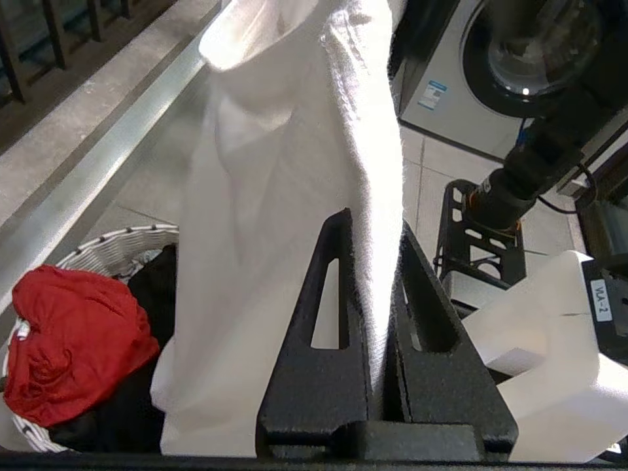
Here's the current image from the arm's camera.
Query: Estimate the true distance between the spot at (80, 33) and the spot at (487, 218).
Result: 0.927 m
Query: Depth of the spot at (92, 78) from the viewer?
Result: 0.969 m
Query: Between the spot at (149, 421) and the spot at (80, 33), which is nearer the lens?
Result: the spot at (149, 421)
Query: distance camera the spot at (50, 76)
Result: 0.865 m
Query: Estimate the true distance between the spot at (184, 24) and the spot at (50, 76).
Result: 0.484 m
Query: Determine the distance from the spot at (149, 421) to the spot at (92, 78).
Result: 0.785 m
